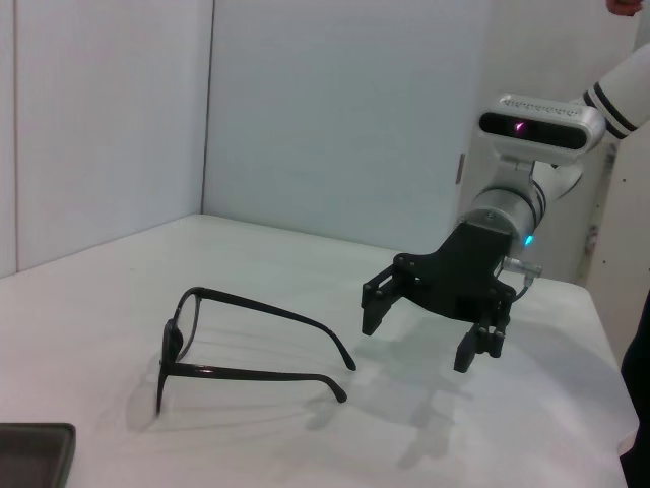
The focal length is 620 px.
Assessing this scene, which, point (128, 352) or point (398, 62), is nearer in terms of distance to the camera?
point (128, 352)

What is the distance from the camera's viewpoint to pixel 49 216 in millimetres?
650

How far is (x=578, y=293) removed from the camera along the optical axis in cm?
80.5

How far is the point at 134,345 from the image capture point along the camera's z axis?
51.3 cm

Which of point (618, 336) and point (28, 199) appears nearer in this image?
point (28, 199)

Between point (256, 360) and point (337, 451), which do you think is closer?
point (337, 451)

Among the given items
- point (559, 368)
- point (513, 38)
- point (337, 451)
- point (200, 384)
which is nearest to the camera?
point (337, 451)

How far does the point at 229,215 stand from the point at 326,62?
274 mm

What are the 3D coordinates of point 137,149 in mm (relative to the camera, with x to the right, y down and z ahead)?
(-225, -121, 776)

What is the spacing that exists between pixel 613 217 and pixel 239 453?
166.0 cm

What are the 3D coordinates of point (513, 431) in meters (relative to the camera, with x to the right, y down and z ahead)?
(0.142, 0.134, 0.453)

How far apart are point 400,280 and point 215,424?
0.572 ft

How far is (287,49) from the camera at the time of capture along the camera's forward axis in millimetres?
885

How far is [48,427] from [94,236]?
392 mm

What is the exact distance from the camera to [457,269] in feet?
1.515

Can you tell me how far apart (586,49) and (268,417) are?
5.536 ft

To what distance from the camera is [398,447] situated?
0.413 m

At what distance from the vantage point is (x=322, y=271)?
0.766 meters

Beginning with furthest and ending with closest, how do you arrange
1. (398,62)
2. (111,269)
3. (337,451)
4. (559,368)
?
(398,62) → (111,269) → (559,368) → (337,451)

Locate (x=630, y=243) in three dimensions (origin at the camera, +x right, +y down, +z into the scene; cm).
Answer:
(88.6, -0.9, 177.5)

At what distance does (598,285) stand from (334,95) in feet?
4.190

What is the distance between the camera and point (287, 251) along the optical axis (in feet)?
2.729

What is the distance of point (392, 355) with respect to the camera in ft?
1.818
